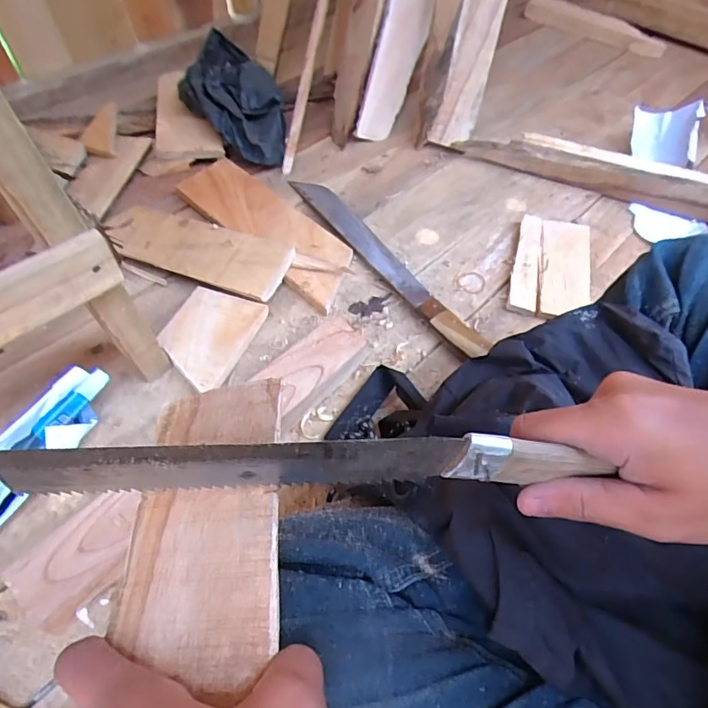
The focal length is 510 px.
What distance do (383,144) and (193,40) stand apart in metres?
0.460

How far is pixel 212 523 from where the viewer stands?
8.88 inches

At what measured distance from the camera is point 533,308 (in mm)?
633

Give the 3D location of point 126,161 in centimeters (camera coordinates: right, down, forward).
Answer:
(-33.4, -28.2, 75.0)

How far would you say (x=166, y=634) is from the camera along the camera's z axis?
206 millimetres

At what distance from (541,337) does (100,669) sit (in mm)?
346

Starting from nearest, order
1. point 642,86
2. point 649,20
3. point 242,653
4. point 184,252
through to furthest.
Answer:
point 242,653 < point 184,252 < point 642,86 < point 649,20

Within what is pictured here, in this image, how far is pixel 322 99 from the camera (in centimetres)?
91.5

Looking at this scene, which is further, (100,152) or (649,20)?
(649,20)

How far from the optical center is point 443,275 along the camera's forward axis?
2.205 feet

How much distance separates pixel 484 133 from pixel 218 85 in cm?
44.8

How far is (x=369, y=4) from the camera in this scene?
30.48 inches

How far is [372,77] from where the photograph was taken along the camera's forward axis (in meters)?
0.808

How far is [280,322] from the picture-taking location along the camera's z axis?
24.06 inches

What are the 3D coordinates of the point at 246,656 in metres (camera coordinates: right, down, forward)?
(-0.041, 0.114, 0.193)

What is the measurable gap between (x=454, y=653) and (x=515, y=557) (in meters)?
0.053

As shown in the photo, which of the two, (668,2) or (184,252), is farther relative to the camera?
(668,2)

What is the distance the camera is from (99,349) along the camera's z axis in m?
0.578

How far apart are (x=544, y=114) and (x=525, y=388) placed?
774 mm

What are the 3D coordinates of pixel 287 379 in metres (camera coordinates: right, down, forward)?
(-0.068, 0.027, 0.528)

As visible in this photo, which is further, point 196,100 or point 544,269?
point 196,100

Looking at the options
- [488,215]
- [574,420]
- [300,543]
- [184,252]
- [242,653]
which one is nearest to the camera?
[242,653]

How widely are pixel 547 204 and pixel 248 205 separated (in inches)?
17.53
